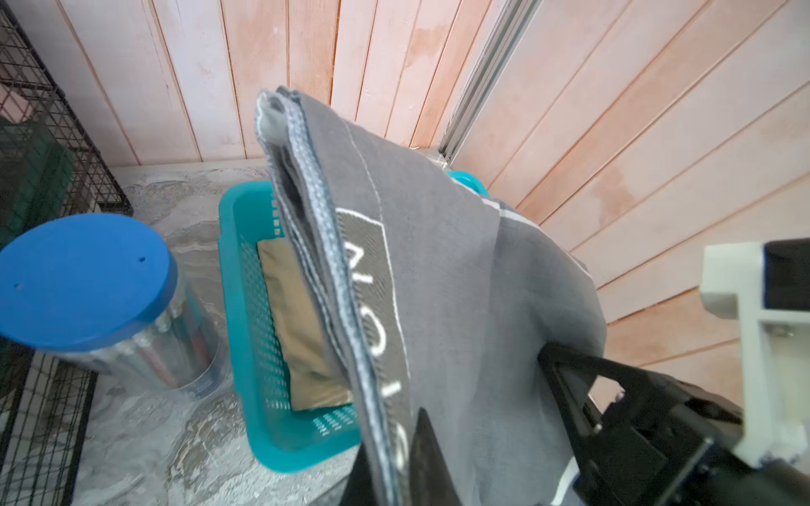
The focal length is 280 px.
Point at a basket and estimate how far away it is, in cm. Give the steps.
Position in the image: (239, 281)
Opposite edges: (219, 205), (316, 464)
Span in pixels = sqrt((316 - 219)^2 + (464 - 205)^2) = 277 px
True span: about 23.7 cm
Distance from the camera = focal length * true span / span in pixels = 280 * 23.7 / 277 = 24.0 cm
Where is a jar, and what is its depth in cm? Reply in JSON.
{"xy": [83, 277], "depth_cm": 13.8}
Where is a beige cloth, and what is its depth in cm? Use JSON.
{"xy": [302, 334], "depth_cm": 33.0}
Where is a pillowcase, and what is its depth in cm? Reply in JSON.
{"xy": [460, 285], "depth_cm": 17.5}
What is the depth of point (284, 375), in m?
0.307
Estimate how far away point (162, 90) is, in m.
0.354
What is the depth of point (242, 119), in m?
0.421
